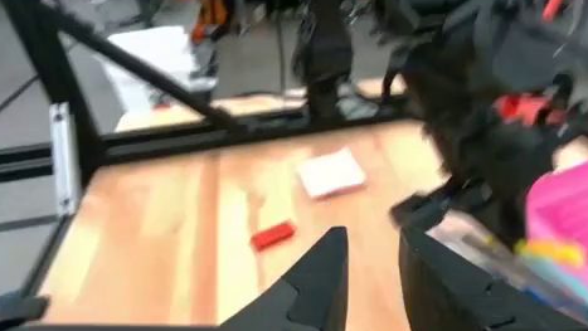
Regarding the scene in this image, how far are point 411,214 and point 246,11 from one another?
154.96 inches

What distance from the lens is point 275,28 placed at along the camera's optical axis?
13.234 feet

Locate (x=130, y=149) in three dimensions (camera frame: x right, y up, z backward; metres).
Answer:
(-0.246, 0.025, -0.643)

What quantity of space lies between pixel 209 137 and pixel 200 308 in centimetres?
30.7

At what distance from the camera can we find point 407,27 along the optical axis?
308mm

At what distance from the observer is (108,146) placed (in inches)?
25.59

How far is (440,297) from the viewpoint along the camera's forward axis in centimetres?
7.3

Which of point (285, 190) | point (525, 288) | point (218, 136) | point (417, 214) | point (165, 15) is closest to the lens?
point (417, 214)

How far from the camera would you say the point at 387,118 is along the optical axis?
657 mm

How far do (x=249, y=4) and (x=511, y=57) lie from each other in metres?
4.012

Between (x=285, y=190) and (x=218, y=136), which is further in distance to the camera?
(x=218, y=136)

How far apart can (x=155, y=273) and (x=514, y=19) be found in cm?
40.3

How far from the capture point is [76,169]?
0.575 meters

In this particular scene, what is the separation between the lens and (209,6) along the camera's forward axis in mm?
3717

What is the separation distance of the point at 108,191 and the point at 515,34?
526mm

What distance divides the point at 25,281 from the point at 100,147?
8.96 inches

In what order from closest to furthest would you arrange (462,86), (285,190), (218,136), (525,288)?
(462,86) → (525,288) → (285,190) → (218,136)

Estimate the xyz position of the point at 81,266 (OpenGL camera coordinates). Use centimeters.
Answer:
(-23.0, -11.0, -46.4)

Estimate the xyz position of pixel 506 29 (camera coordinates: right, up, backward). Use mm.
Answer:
(141, 90, -258)

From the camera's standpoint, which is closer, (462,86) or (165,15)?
(462,86)

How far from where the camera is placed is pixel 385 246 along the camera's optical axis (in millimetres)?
435

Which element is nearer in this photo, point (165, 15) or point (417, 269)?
point (417, 269)

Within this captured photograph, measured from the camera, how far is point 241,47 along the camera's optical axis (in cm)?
364.9
